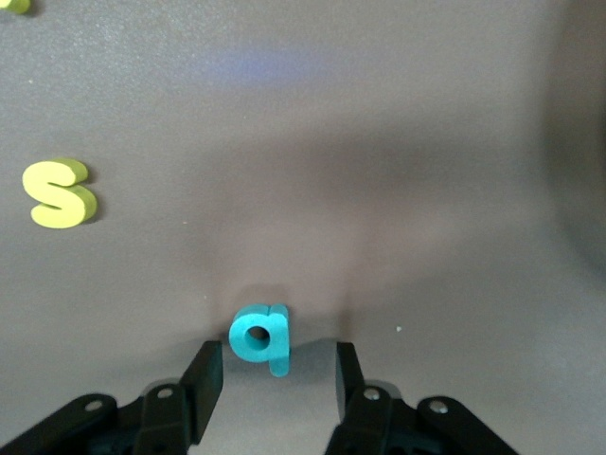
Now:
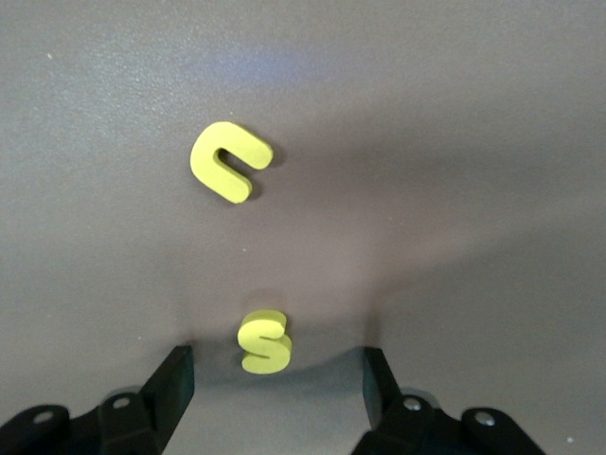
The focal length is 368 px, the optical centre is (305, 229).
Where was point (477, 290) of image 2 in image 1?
[294, 151]
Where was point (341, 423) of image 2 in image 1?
[159, 299]
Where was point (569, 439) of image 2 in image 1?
[397, 327]
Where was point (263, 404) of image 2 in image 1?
[72, 272]
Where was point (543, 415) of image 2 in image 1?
[370, 301]
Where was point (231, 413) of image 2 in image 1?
[37, 282]
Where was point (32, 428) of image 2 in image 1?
on the gripper
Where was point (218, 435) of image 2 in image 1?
[25, 307]
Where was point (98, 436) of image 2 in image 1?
on the gripper
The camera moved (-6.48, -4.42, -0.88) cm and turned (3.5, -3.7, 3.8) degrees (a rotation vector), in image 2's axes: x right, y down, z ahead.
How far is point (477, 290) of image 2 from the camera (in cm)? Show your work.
Same point in image 1: (294, 151)
Lens distortion: small
With the camera's turn undone = (294, 151) rotated by (-3.5, 3.7, -3.8) degrees = (313, 174)
Shift in x = 313 - 477 = -164 px
Pixels from centre = 313 - 305 = 8 px
Depth = (focal length * move right - pixels from centre * move ahead) / shift = (368 * (-6.48) - 8 * (-0.88)) / (-164) = (-2384.64 - (-7.04)) / (-164) = -2377.6 / (-164) = 14.5 cm
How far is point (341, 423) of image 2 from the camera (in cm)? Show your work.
Same point in image 1: (159, 299)
Lens distortion: small
With the camera's turn undone = (159, 299) rotated by (-3.5, 3.7, -3.8) degrees = (190, 329)
Shift in x = 190 - 341 = -151 px
Pixels from centre = 190 - 305 = -115 px
Depth = (focal length * move right - pixels from centre * move ahead) / shift = (368 * (-6.48) - (-115) * (-0.88)) / (-151) = (-2384.64 - 101.2) / (-151) = -2485.84 / (-151) = 16.5 cm
